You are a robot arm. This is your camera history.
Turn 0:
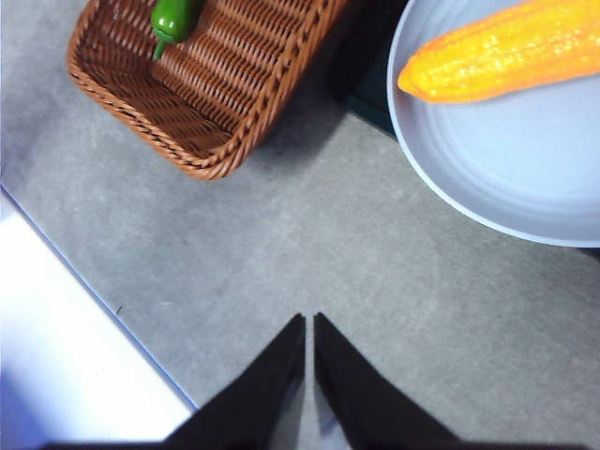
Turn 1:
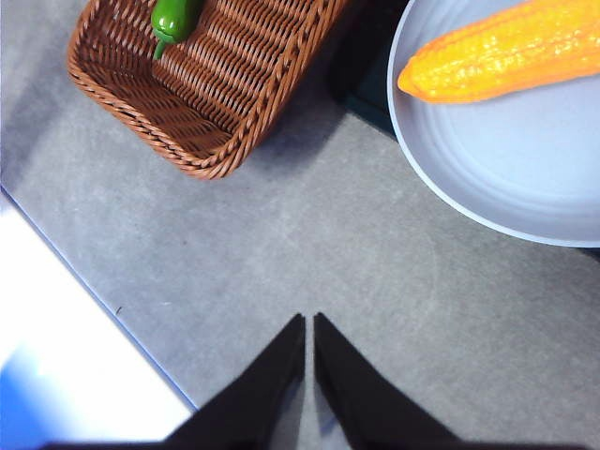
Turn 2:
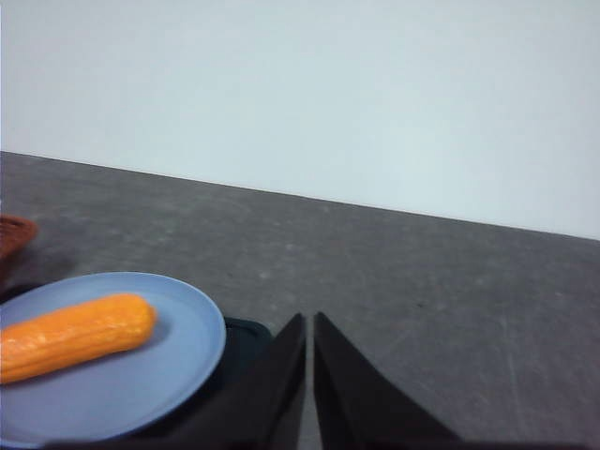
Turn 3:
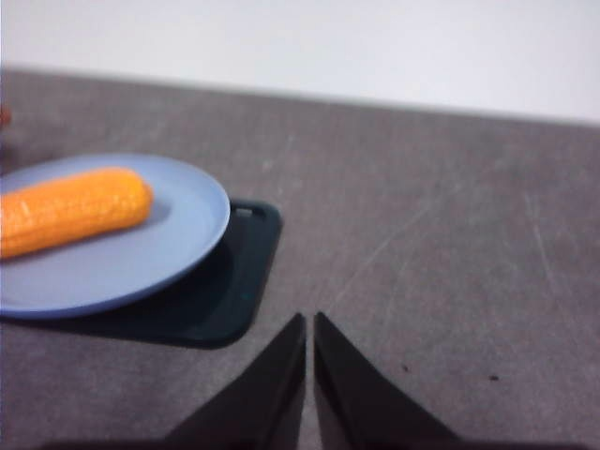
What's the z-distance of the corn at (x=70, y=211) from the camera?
11.8 inches
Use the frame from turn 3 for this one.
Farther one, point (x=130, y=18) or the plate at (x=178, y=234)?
point (x=130, y=18)
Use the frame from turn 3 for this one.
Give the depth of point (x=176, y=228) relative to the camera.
13.4 inches
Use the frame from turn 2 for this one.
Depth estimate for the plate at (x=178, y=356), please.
14.2 inches
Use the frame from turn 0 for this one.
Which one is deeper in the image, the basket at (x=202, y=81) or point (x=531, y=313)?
the basket at (x=202, y=81)
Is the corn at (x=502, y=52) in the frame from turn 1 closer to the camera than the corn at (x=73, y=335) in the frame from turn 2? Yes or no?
yes
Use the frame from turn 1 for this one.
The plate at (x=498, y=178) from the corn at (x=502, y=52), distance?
2.8 inches
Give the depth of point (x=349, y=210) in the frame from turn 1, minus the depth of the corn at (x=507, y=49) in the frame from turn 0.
2.8 inches
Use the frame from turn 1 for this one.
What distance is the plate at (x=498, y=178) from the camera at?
9.9 inches
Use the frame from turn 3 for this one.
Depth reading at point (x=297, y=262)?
13.2 inches
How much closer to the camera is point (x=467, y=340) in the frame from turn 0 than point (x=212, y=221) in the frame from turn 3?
3.2 inches
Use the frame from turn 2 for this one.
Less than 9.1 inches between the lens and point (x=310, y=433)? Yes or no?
no
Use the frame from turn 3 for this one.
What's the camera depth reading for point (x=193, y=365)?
9.8 inches
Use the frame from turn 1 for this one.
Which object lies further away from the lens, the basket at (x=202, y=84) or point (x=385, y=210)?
the basket at (x=202, y=84)
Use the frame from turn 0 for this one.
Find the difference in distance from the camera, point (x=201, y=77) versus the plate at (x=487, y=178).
3.8 inches
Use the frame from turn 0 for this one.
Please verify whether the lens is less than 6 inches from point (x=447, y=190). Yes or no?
no
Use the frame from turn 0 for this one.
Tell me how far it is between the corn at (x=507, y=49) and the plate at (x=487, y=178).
2.8 inches
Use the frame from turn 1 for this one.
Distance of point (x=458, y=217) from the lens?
10.4 inches
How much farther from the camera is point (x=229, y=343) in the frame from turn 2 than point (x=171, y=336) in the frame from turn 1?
2.3 inches
